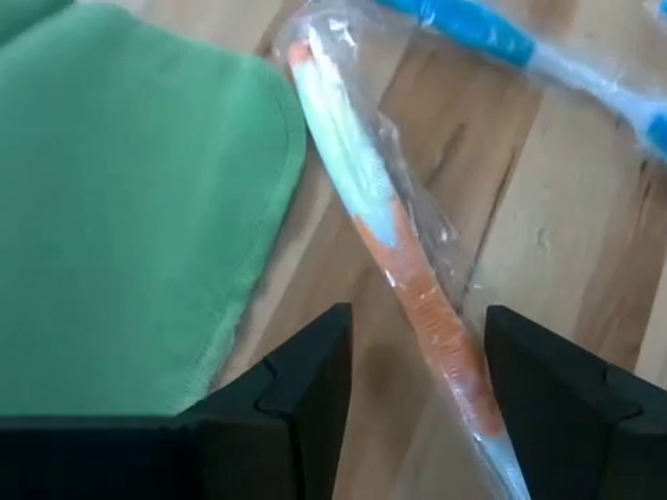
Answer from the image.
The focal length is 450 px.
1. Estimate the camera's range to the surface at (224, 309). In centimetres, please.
approx. 12.8 cm
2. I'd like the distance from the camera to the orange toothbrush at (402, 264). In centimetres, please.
approx. 11.8 cm
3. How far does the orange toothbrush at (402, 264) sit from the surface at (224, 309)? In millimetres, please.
approx. 51 mm
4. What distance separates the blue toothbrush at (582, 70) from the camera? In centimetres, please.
approx. 13.4 cm
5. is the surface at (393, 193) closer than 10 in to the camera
yes
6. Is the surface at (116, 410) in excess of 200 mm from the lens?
no
